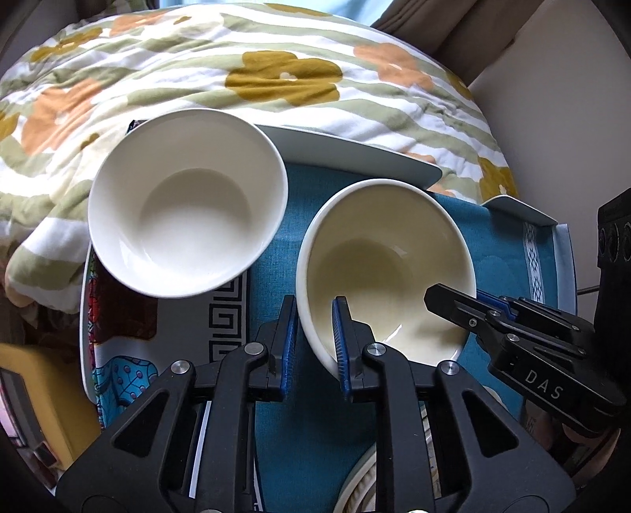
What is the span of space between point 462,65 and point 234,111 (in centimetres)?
121.5

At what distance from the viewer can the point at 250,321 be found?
15.4 cm

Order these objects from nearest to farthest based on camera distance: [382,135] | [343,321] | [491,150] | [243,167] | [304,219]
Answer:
[343,321]
[243,167]
[304,219]
[382,135]
[491,150]

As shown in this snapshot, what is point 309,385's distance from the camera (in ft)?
0.495

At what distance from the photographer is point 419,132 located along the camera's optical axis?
57.1 centimetres

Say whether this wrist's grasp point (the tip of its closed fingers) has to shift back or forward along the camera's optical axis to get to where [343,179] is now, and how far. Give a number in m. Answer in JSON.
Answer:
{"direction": "forward", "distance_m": 0.072}

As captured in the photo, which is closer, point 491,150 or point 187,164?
point 187,164

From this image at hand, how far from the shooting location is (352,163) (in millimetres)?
196

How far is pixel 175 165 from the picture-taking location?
13.9 cm

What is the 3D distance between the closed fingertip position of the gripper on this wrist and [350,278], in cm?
3.3

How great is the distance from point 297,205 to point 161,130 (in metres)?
0.115

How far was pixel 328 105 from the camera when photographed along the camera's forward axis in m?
0.464

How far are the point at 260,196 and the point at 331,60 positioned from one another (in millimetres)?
640

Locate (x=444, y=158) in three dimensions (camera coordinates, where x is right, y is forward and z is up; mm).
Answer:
(358, 572, 243)

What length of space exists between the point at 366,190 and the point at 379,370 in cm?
9.1

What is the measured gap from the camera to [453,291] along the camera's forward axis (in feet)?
0.402

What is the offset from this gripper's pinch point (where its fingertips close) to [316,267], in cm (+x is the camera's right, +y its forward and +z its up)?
(0.1, 0.4, 2.2)

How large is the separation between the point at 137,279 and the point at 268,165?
0.095 metres

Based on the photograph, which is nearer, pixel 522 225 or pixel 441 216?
pixel 441 216

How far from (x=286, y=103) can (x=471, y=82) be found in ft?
3.748

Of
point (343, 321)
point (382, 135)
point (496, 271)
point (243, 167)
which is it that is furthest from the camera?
point (382, 135)

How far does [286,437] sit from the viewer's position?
13.3cm

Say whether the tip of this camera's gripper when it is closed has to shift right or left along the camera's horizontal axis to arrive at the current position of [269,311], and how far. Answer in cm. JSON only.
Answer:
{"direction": "left", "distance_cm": 3.2}

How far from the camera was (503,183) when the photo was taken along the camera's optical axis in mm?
631

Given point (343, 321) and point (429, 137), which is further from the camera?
point (429, 137)

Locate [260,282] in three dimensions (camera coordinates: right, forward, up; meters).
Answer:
(-0.039, 0.164, -0.026)

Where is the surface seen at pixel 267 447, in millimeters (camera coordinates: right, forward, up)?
(-35, 127, -147)
